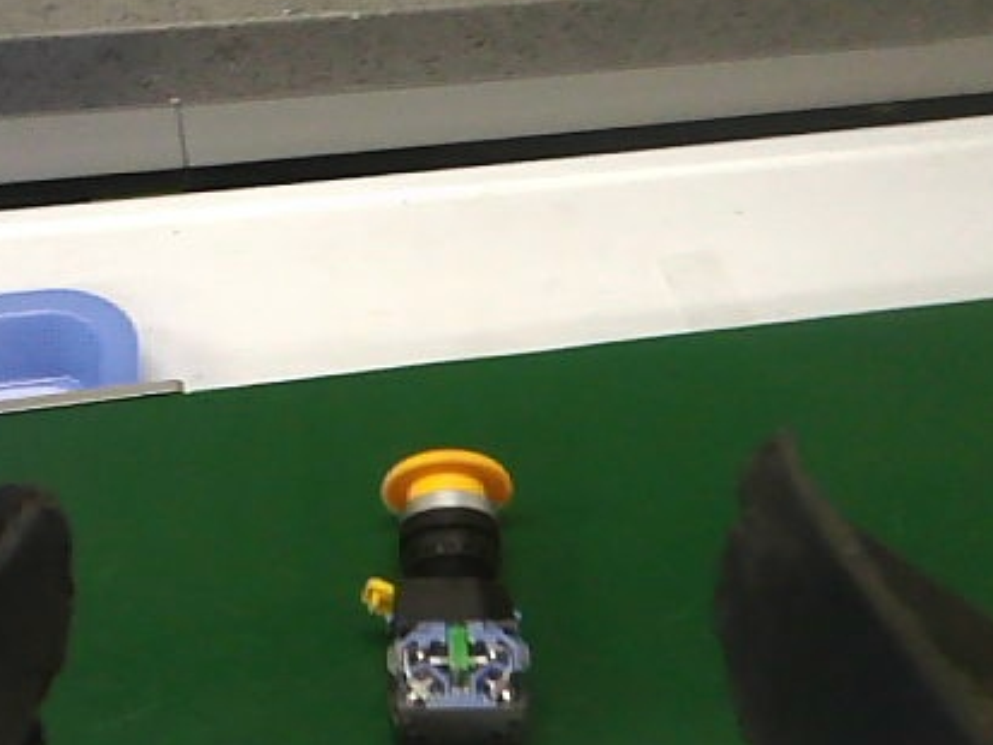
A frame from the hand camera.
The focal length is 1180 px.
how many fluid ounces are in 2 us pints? 32 fluid ounces
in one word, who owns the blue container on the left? unknown
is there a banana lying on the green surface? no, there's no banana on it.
Are the gripper fingertips closer than 14 inches to the button at (453, 599)? Yes or no? yes
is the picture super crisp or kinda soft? kinda soft and grainy
